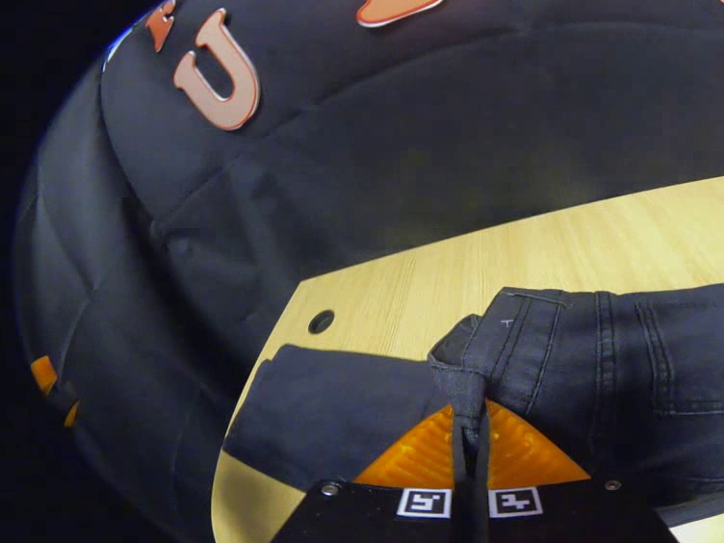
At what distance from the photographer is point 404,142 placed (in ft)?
1.317

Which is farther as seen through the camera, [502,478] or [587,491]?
[502,478]

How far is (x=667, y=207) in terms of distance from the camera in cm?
25.0

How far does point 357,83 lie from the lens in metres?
0.354

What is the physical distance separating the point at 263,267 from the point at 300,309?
9.95 inches

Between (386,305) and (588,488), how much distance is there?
0.392 metres

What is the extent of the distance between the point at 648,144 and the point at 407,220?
0.409 metres

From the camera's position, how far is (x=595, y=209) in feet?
1.108

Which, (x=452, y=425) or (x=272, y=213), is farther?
(x=272, y=213)

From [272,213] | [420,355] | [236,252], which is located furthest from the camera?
[236,252]

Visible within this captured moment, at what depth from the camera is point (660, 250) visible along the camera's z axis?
0.712ft

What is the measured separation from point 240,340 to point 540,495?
3.504 feet

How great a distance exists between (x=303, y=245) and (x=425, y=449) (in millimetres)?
618

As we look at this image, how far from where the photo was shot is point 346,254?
64.8 cm

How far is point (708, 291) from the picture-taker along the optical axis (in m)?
0.134

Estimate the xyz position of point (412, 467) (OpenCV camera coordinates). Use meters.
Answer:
(0.011, 0.076, 0.085)

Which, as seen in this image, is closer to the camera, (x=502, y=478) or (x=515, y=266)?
(x=502, y=478)

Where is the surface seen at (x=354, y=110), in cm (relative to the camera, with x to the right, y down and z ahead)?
(-2.9, -25.9, 39.1)

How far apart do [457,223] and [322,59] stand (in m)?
0.369

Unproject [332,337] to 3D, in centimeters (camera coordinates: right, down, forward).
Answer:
(-4.8, 11.0, 45.5)

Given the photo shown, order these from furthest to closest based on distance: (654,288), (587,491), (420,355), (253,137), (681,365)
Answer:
(253,137), (420,355), (654,288), (681,365), (587,491)

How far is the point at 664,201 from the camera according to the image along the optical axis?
0.259 meters

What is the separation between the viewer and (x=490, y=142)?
0.349 meters
